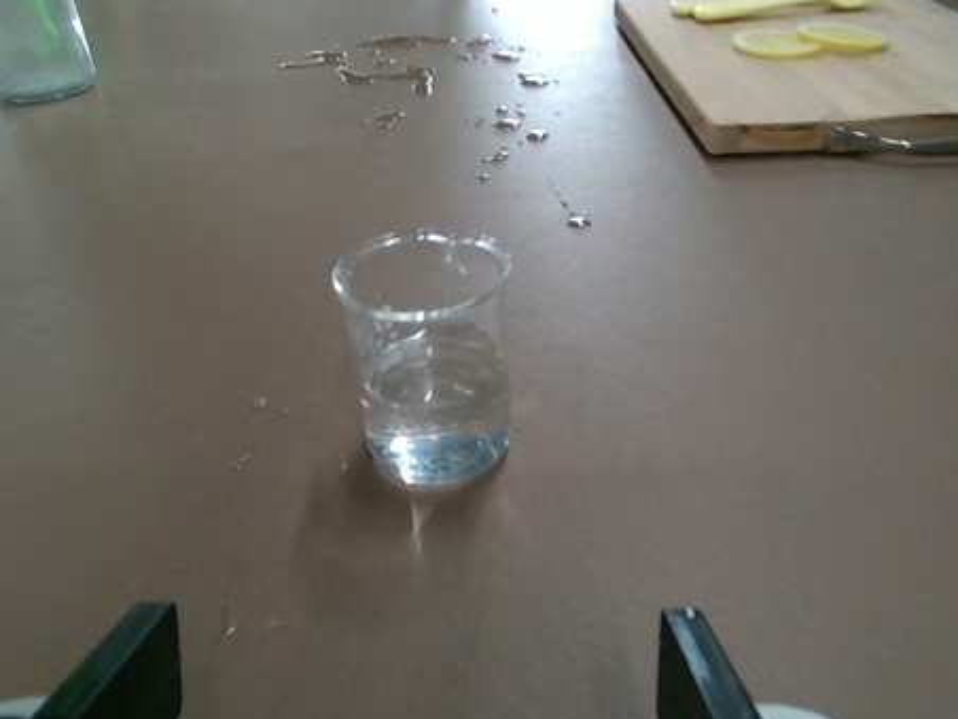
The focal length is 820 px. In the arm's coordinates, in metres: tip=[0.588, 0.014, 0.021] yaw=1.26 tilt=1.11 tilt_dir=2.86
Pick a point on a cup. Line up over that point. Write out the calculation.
Cup: at (439, 427)
Spot straight below the gripper: (440, 708)
Error right in the image ~ -0.001 m
Error up in the image ~ 0.077 m
Image right, in the arm's axes = (cos(yaw), sin(yaw)) = (cos(1.26), sin(1.26)) = (0.306, 0.952)
Image up, in the arm's axes = (-sin(yaw), cos(yaw)) = (-0.952, 0.306)
Move = error right * image right + error up * image up = -0.001 * (0.306, 0.952) + 0.077 * (-0.952, 0.306) = (-0.074, 0.023) m
Goal = tip + move = (0.588, 0.014) + (-0.074, 0.023) = (0.514, 0.037) m
Distance to move = sqrt((-0.074)**2 + 0.023**2) = 0.077 m
Lined up before the move (within 0.02 m)? 0.077 >= 0.02, so no
